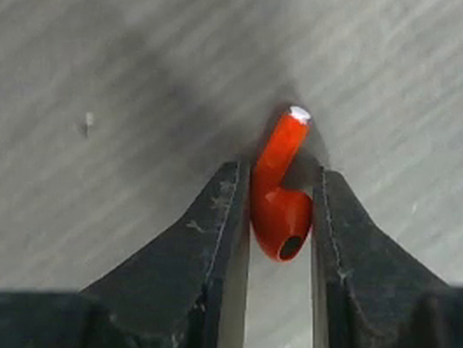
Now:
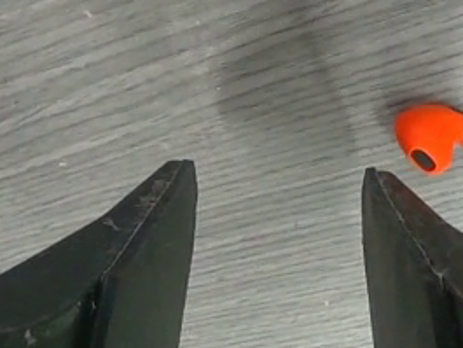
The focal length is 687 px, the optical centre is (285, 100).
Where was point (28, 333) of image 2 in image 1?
on the gripper
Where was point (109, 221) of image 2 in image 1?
on the gripper
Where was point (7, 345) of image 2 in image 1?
on the gripper
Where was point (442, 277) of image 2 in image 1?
on the gripper
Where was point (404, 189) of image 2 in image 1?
on the gripper
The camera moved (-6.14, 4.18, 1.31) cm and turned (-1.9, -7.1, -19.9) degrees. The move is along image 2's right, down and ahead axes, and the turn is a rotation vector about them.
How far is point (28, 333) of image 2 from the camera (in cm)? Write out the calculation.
In image 1: it moves with the camera, so can't triangulate
Depth by eye ≈ 5.4 cm
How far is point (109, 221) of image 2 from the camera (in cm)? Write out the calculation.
In image 1: it moves with the camera, so can't triangulate
Depth by eye ≈ 10.6 cm
